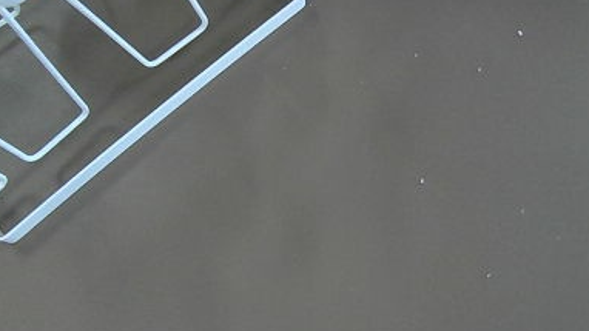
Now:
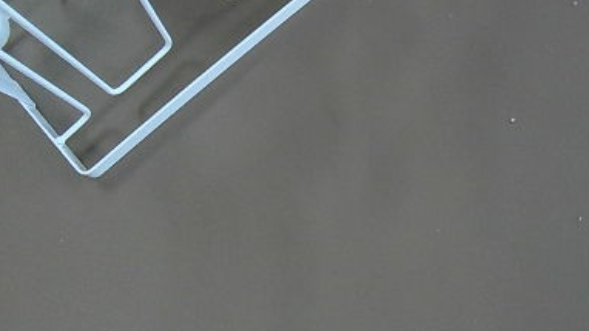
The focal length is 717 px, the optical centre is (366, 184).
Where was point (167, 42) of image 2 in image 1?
[83, 110]
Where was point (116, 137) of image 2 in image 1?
[32, 203]
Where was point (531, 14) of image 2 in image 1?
[437, 80]
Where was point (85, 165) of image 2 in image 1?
[2, 230]
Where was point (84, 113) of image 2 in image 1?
[0, 179]
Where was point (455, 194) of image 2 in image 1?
[366, 254]
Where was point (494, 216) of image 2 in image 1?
[404, 275]
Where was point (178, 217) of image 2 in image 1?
[92, 282]
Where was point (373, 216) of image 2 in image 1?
[286, 277]
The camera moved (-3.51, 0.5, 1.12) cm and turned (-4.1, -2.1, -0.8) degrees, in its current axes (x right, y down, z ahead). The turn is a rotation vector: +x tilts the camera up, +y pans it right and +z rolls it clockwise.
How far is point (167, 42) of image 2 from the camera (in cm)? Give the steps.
Same point in image 1: (83, 110)
Lens distortion: small
Without the rotation = (83, 110) rotated by (4.1, 2.1, 0.8) degrees = (112, 55)
Parallax in x = 112 - 167 = -55 px
Pixels from centre = 112 - 366 = -254 px
Depth = (focal length * move right - pixels from centre * move ahead) / parallax = (717 * (-3.51) - (-254) * 1.12) / (-55) = (-2516.67 - (-284.48)) / (-55) = -2232.19 / (-55) = 40.6 cm
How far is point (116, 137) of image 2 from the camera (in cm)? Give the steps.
Same point in image 1: (32, 203)
Lens distortion: small
Without the rotation = (32, 203) rotated by (4.1, 2.1, 0.8) degrees = (63, 147)
Parallax in x = 63 - 116 = -53 px
Pixels from centre = 63 - 366 = -303 px
Depth = (focal length * move right - pixels from centre * move ahead) / parallax = (717 * (-3.51) - (-303) * 1.12) / (-53) = (-2516.67 - (-339.36)) / (-53) = -2177.31 / (-53) = 41.1 cm
